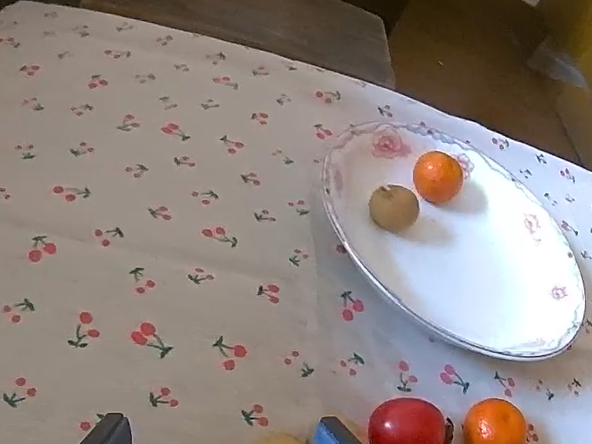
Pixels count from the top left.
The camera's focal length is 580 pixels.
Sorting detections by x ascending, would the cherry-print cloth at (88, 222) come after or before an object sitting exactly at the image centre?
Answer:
before
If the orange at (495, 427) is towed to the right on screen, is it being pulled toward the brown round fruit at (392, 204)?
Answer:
no
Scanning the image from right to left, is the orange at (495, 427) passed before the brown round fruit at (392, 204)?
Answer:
yes
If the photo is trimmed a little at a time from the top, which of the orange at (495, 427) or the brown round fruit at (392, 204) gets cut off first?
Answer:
the brown round fruit
